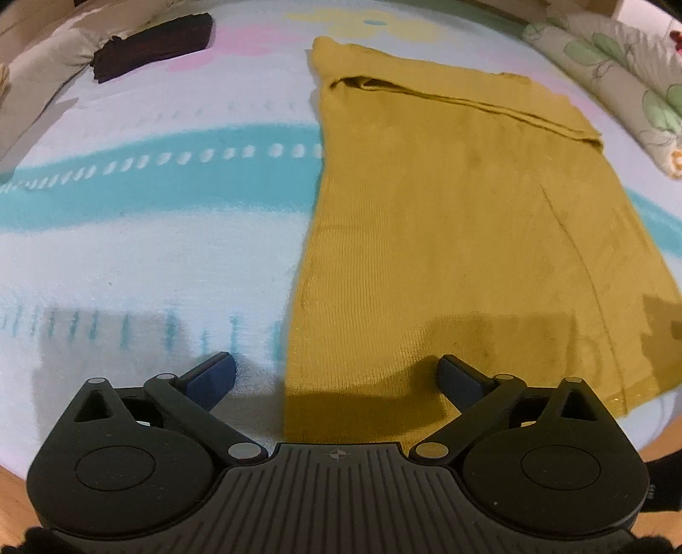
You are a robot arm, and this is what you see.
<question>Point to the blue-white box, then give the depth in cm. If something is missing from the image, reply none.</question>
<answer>none</answer>
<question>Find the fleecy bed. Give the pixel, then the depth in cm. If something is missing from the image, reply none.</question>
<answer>column 149, row 239, 16.1 cm</answer>
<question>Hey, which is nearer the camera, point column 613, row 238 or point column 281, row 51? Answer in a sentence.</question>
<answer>Of point column 613, row 238 and point column 281, row 51, the lower depth value goes to point column 613, row 238.</answer>
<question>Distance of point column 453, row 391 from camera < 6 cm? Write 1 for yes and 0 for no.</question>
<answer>0</answer>
